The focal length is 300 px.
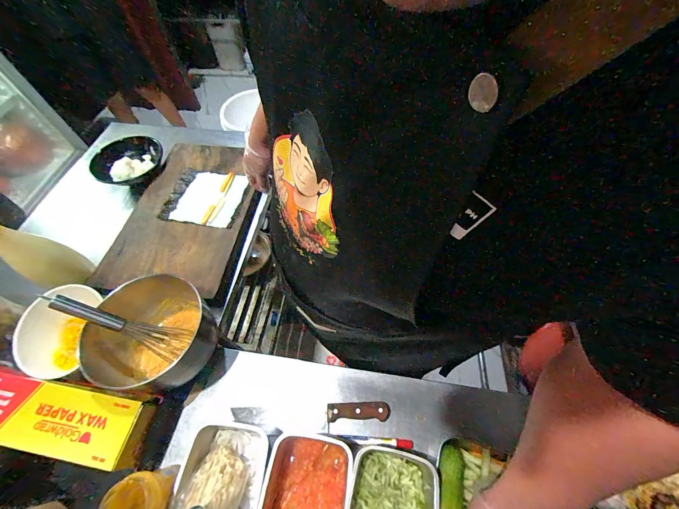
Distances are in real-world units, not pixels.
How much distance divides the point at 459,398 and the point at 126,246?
82.1 centimetres

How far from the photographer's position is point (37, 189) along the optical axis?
4.763 feet

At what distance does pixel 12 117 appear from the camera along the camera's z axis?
4.450 feet

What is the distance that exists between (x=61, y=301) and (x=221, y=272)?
10.70 inches

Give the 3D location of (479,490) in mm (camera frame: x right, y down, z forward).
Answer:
(202, 340, 427)

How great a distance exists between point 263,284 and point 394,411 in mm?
919

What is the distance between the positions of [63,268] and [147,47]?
1692 mm

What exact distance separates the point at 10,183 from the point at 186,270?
47.42 inches

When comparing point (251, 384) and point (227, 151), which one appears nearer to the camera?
point (251, 384)

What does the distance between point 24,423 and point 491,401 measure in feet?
2.597

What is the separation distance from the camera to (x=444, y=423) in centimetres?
55.2

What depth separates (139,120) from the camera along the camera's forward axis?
2.123m

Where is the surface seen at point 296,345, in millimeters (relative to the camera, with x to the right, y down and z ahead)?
(-199, 420, 1358)

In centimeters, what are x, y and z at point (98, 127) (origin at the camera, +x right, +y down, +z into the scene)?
(-156.9, -82.9, 192.2)

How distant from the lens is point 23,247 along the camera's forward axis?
28.72 inches

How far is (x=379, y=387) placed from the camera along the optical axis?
58.9 cm

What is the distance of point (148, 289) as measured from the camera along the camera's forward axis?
648mm

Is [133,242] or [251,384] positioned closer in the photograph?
[251,384]

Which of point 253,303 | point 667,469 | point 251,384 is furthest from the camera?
point 253,303

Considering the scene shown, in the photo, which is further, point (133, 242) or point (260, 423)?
point (133, 242)

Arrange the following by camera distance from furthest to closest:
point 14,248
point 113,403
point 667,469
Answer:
point 14,248
point 113,403
point 667,469

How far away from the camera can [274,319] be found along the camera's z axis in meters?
1.350

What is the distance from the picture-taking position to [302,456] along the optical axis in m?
0.523
